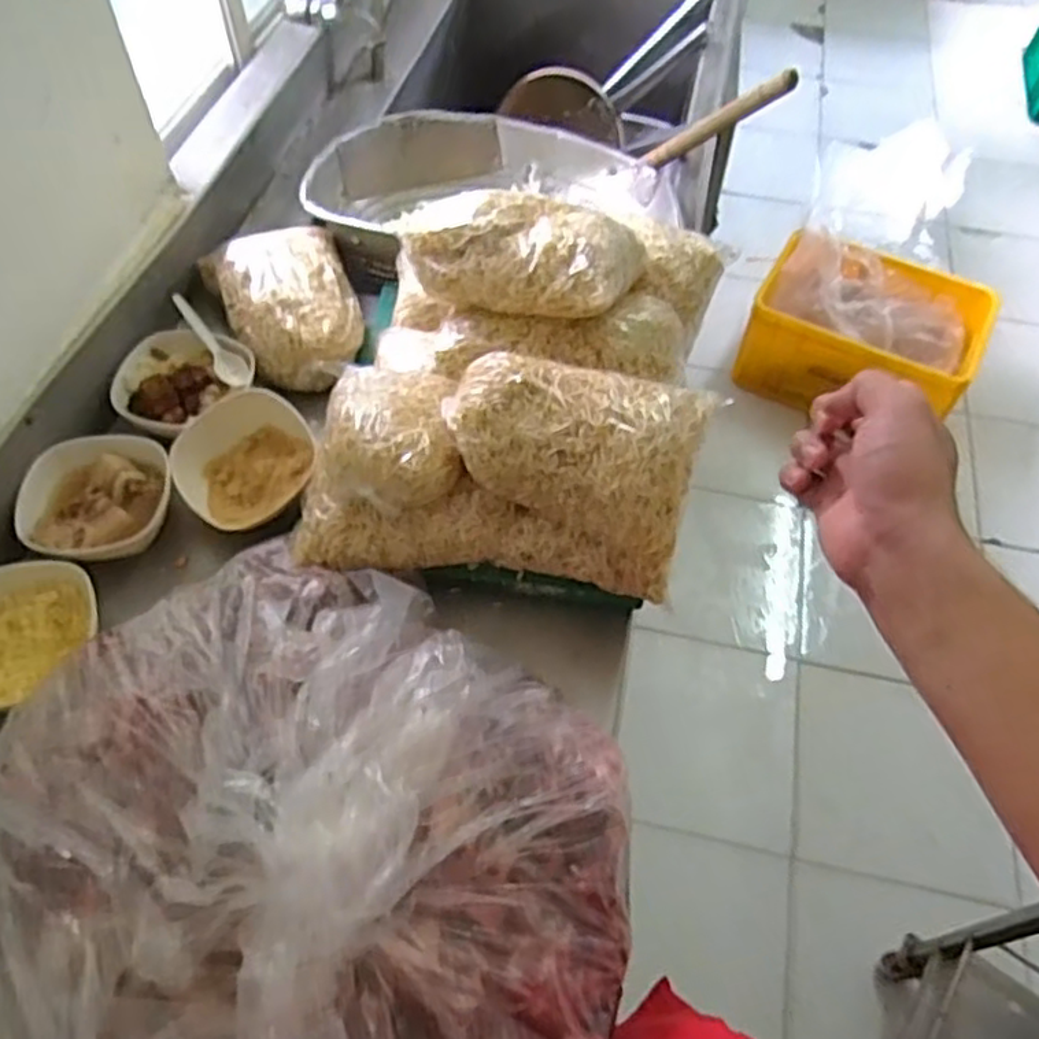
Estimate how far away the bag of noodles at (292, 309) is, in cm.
95.4
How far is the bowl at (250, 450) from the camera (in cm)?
84.3
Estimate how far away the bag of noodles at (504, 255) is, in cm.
77.2
